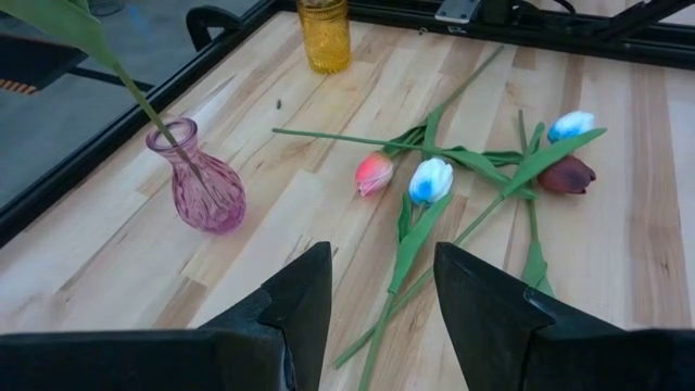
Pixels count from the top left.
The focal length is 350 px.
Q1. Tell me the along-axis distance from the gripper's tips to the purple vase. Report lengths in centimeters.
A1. 17.9 centimetres.

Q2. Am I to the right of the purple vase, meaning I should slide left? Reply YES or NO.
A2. YES.

